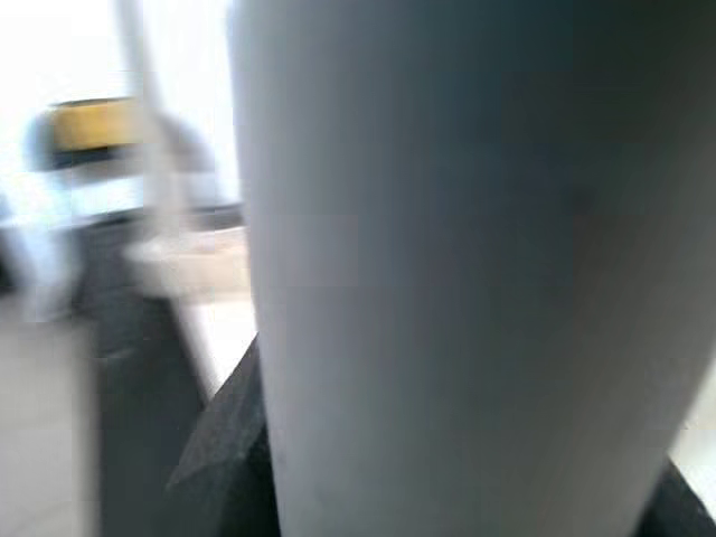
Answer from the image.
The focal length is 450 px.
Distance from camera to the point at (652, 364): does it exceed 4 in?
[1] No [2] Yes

[1]

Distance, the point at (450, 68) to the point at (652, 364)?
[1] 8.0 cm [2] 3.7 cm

[2]

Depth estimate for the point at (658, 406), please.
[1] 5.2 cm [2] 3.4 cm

[1]

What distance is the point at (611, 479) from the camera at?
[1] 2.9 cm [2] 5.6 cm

[2]

